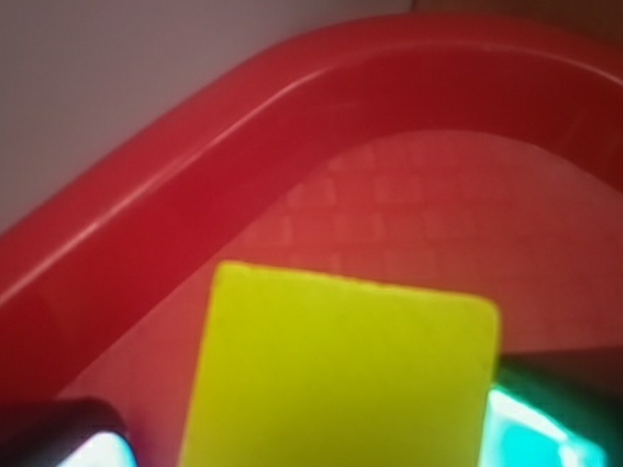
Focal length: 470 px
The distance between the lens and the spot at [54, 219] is 6.5 centimeters.
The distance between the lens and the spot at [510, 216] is 8.0 centimeters.
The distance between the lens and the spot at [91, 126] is 6.8 centimeters.
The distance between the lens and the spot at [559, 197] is 8.2 centimeters.
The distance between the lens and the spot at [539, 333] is 7.1 centimeters.
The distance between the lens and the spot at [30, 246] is 6.3 centimeters.
